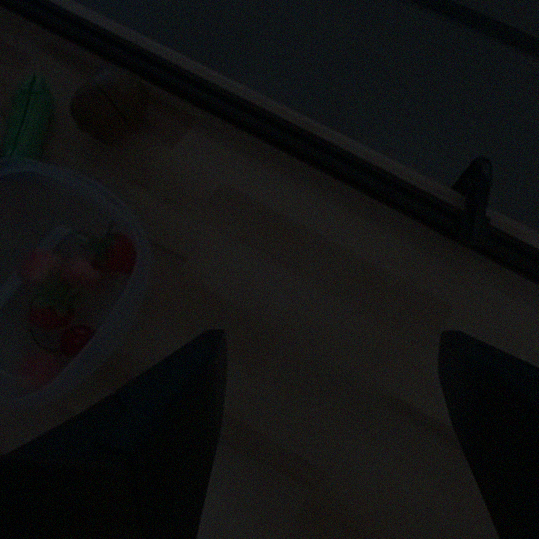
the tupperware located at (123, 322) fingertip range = 0.272m.
